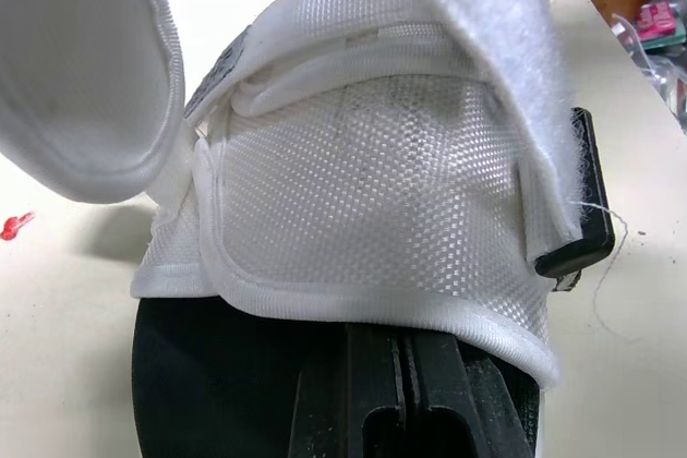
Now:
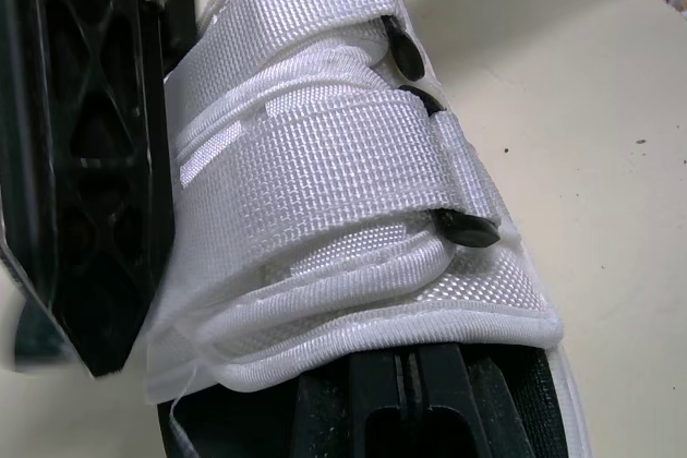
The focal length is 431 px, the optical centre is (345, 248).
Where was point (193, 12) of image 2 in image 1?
out of view
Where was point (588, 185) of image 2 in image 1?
hidden
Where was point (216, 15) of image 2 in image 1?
out of view
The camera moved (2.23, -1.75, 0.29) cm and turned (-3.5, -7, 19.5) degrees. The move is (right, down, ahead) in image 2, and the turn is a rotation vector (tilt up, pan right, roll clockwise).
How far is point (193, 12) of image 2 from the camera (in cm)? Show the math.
In image 1: out of view, so can't triangulate
Estimated depth ~ 9.4 cm
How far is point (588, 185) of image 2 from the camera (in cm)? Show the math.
In image 1: hidden, so can't triangulate
Estimated depth ~ 11.2 cm
